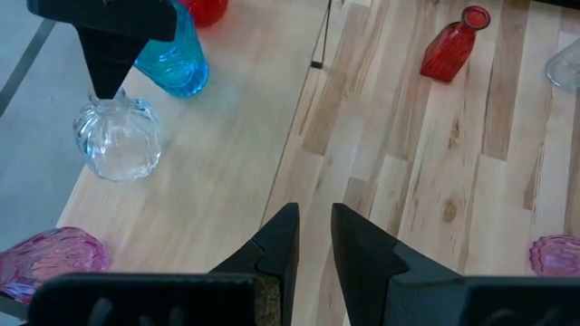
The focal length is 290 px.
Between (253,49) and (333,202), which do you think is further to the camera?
(333,202)

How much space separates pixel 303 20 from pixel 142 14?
0.241 meters

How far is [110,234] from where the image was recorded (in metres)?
0.285

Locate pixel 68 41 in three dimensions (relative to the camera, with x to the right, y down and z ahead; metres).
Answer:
(-1.157, -0.644, 1.501)

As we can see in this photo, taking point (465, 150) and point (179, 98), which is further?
point (465, 150)

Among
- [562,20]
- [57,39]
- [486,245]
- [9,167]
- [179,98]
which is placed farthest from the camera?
[57,39]

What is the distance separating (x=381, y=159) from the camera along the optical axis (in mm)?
447

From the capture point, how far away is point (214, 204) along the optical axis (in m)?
0.290

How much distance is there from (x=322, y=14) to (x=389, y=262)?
34.1 cm

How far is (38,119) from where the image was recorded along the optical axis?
1.395 m

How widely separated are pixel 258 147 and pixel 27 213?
1.520m

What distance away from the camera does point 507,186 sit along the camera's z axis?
0.432 metres

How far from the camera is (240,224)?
0.285 m

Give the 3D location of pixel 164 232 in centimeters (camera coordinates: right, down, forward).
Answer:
(-12.4, 6.5, 28.4)

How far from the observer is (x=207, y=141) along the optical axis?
0.306 metres

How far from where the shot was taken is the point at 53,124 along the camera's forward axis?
4.555 feet

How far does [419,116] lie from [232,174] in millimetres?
321
